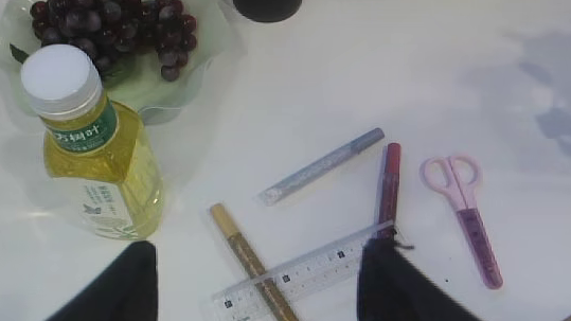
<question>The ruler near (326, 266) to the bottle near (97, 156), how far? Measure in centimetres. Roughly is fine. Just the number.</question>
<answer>22</answer>
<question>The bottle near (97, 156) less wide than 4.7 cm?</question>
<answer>No.</answer>
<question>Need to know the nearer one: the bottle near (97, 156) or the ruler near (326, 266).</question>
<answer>bottle</answer>
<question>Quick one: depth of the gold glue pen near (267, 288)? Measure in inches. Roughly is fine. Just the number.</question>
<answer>17</answer>
